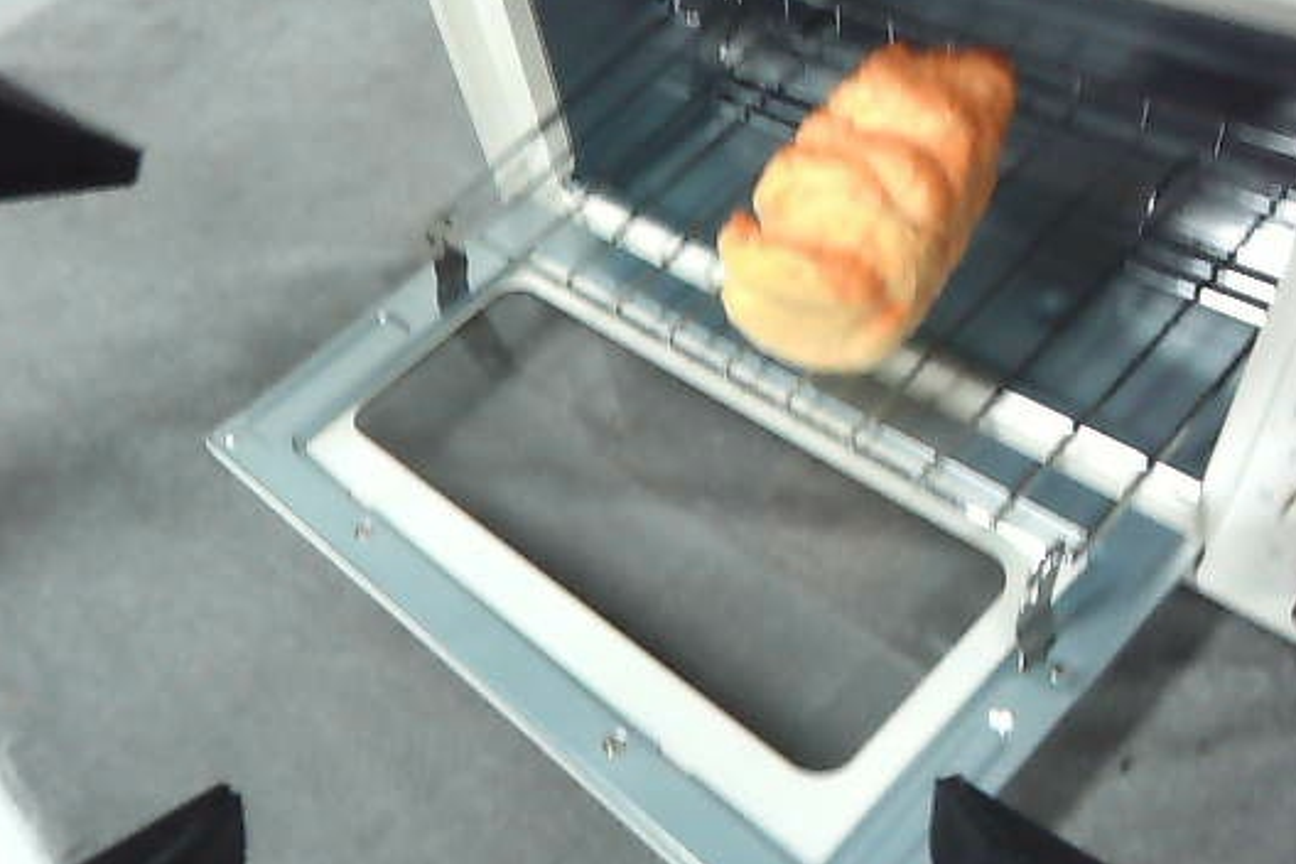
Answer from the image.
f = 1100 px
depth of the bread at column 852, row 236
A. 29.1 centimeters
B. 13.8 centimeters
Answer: A
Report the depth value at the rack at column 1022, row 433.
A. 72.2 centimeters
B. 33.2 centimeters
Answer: B
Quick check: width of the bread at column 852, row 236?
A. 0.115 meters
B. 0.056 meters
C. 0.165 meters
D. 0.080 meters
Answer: B
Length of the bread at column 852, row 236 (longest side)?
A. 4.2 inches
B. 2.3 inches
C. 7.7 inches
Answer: A
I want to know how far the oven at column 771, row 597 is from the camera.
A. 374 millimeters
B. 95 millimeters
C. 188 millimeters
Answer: A
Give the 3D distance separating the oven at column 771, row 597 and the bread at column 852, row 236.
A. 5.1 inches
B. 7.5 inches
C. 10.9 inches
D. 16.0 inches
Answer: A
